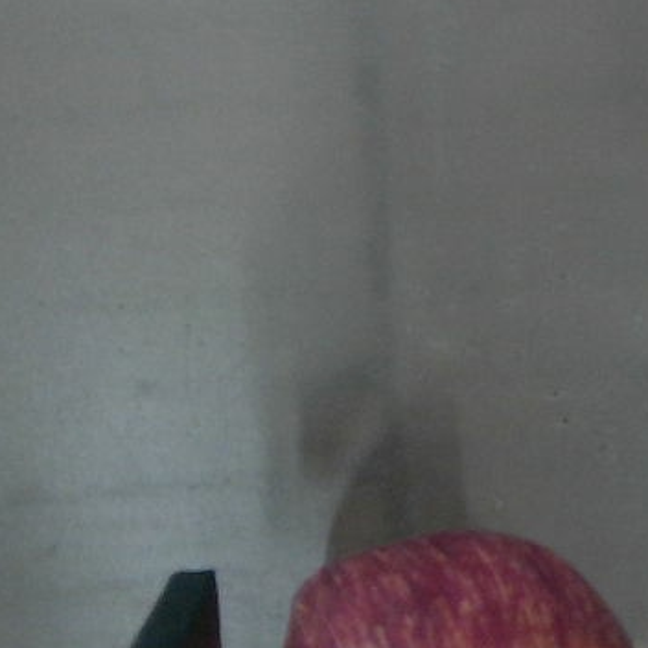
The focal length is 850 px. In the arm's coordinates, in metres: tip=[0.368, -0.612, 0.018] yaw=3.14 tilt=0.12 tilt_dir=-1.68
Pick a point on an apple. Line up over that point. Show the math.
Apple: pixel (450, 624)
Going straight down, the gripper lands at: (475, 594)
Offset right in the picture ≈ -0.006 m
Offset up in the picture ≈ 0.009 m, ignoring height (the point only appears below the landing spot because of the viewpoint)
Picture right, in the arm's axes = (cos(yaw), sin(yaw)) = (cos(3.14), sin(3.14)) = (-1.000, 0.002)
Picture up, in the arm's axes = (-sin(yaw), cos(yaw)) = (-0.002, -1.000)
Move = offset right · picture right + offset up · picture up = -0.006 · (-1.000, 0.002) + 0.009 · (-0.002, -1.000) = (0.006, -0.009) m
Target = tip + move = (0.368, -0.612) + (0.006, -0.009) = (0.374, -0.621) m
Distance to move = √(0.006² + (-0.009)²) = 0.011 m
Lined up to begin with (within 0.02 m)? 0.011 < 0.02, so yes
